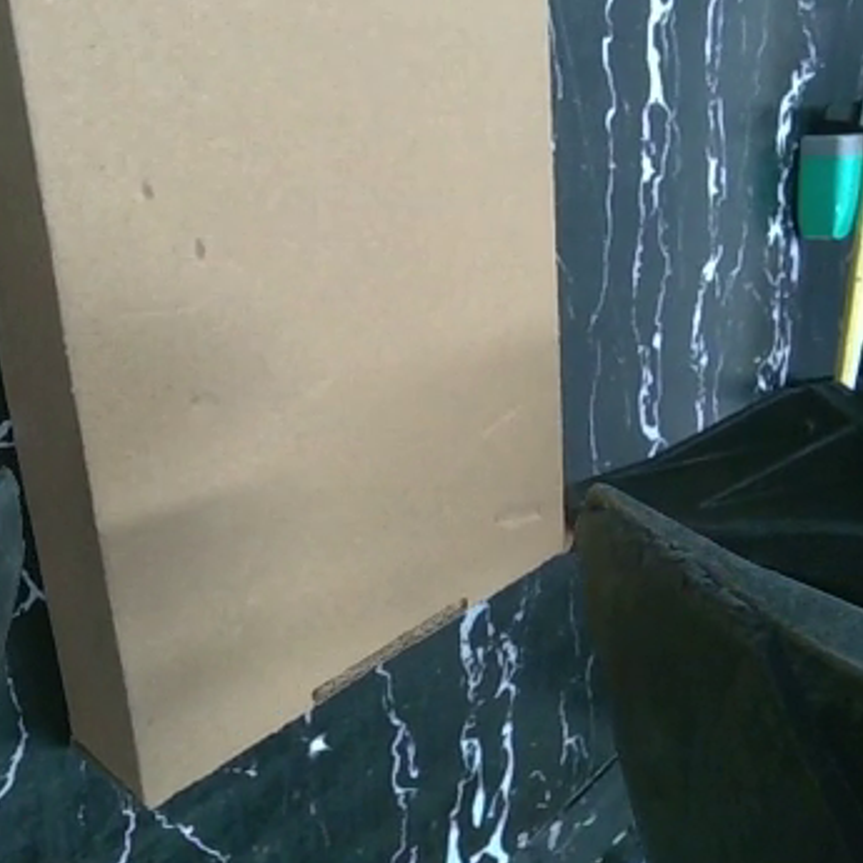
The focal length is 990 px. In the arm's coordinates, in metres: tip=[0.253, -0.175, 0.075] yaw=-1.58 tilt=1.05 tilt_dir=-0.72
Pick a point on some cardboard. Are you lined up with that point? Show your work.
Cardboard: at (241, 1)
Where the gripper would land if it went straight down: (163, 474)
Offset right in the image ≈ 0.015 m
Offset up in the image ≈ 0.079 m
Image right, in the arm's axes = (cos(yaw), sin(yaw)) = (cos(-1.58), sin(-1.58)) = (-0.009, -1.000)
Image up, in the arm's axes = (-sin(yaw), cos(yaw)) = (1.000, -0.009)
Move = offset right * image right + offset up * image up = 0.015 * (-0.009, -1.000) + 0.079 * (1.000, -0.009) = (0.079, -0.016) m
Target = tip + move = (0.253, -0.175) + (0.079, -0.016) = (0.332, -0.191) m
Distance to move = sqrt(0.079^2 + (-0.016)^2) = 0.081 m
Lined up (within 0.02 m)? 0.081 >= 0.02, so no
